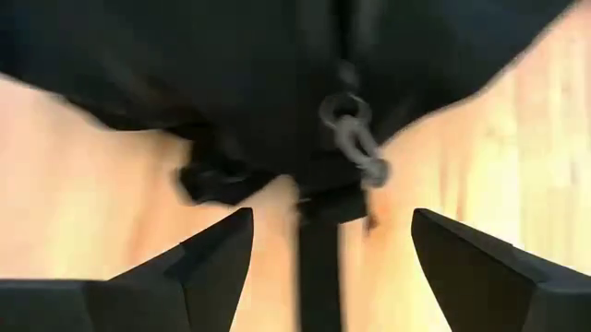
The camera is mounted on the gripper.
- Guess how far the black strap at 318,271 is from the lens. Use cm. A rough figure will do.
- 16 cm, roughly.
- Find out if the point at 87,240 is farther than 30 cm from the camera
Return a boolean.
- false
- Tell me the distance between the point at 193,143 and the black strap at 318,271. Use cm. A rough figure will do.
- Somewhere around 10 cm.
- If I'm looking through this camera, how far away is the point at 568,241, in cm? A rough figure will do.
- About 17 cm.
